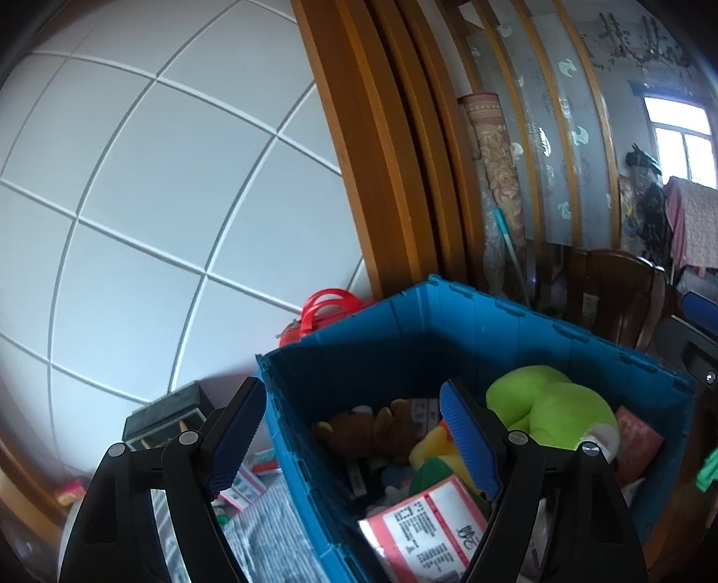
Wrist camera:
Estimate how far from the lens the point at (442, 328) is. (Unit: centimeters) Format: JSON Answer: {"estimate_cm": 58.3}
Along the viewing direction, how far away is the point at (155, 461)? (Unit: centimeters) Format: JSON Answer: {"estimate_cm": 6.1}
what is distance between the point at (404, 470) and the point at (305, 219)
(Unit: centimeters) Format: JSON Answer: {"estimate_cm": 67.0}
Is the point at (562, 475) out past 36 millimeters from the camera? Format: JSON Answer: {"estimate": true}
